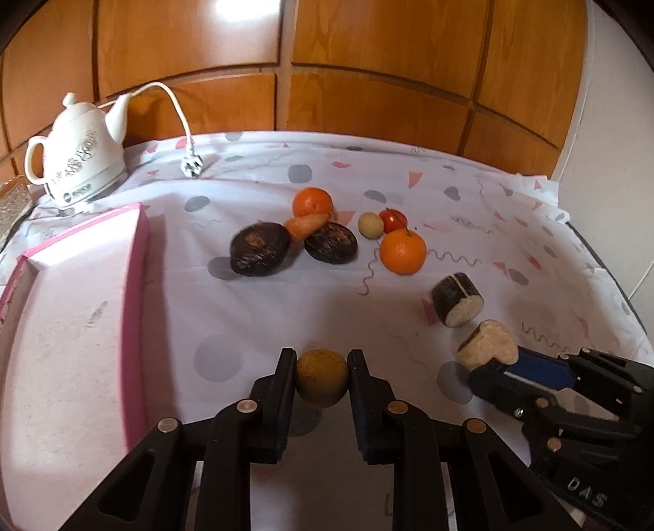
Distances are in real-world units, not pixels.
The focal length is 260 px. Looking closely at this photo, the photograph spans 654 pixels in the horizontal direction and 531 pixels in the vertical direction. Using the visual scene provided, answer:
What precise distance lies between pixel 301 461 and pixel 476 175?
0.571 metres

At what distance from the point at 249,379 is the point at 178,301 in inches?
3.16

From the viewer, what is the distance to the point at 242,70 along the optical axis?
1.133 ft

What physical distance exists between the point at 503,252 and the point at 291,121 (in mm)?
403

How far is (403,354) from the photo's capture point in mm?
157

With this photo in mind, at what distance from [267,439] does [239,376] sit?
7.6 cm

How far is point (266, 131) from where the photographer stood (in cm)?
40.6

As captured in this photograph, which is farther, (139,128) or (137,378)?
(139,128)

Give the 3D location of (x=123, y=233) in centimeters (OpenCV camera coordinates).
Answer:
(-21.3, -3.9, 21.4)

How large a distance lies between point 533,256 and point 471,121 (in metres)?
0.337

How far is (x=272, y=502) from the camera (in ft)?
0.270

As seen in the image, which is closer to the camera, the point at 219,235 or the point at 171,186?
the point at 219,235

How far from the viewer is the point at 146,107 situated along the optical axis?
0.335 m

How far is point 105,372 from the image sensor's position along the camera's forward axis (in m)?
0.110

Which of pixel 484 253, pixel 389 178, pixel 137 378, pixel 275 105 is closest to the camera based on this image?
pixel 137 378

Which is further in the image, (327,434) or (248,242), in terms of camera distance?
(248,242)

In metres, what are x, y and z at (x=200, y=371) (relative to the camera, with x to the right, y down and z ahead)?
(-0.073, 0.060, 0.128)

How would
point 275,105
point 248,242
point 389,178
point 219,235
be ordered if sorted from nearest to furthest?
point 248,242, point 219,235, point 389,178, point 275,105

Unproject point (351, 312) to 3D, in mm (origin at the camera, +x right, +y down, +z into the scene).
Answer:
(17, 32, 179)

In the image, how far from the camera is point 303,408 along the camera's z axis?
123 mm

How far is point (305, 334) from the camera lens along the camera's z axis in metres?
0.160

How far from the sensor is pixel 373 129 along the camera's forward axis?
0.452 meters

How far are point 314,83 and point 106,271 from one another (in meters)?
0.423
